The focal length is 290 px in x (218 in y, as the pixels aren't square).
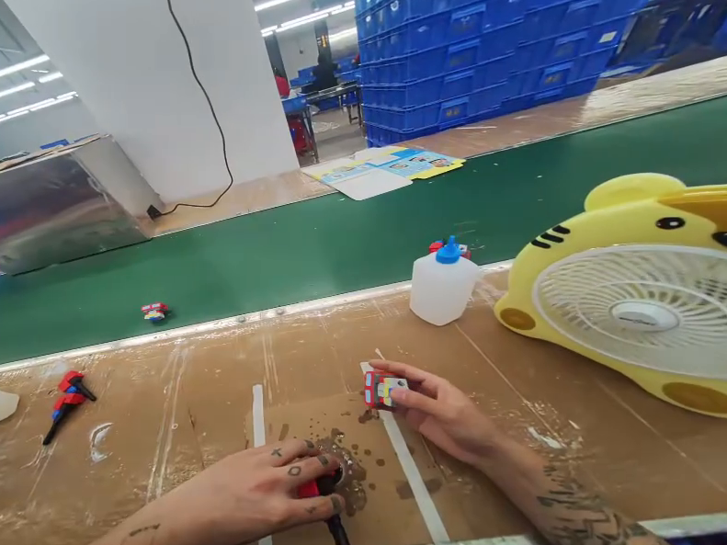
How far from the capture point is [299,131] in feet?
11.345

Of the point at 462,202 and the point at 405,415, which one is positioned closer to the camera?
the point at 405,415

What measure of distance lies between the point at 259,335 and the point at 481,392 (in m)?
0.343

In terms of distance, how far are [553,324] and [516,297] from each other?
0.059m

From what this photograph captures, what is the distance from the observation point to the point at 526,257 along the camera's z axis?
0.415m

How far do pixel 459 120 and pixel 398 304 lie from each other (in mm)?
1333

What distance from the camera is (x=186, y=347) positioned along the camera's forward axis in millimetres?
480

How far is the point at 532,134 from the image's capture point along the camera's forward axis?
3.949 feet

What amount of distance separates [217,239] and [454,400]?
2.741 ft

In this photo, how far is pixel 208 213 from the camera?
98.0 cm

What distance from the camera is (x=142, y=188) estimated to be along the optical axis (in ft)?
3.240

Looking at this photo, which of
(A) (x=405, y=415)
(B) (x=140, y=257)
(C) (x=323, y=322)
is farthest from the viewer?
(B) (x=140, y=257)

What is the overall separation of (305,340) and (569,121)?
54.77 inches

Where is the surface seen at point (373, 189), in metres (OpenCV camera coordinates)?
(0.018, -0.354, 1.000)

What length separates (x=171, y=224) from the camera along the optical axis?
3.108 feet

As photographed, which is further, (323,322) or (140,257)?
(140,257)

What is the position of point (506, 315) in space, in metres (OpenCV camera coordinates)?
(0.193, 0.084, 0.492)

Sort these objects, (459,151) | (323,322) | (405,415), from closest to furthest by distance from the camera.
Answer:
(405,415)
(323,322)
(459,151)

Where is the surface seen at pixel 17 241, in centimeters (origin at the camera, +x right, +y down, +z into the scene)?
(-134.3, -17.3, 79.6)

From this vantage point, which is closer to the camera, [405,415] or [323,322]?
[405,415]

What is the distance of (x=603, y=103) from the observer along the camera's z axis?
4.565 ft

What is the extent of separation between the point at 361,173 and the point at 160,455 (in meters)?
1.160

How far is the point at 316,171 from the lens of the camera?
3.839 feet
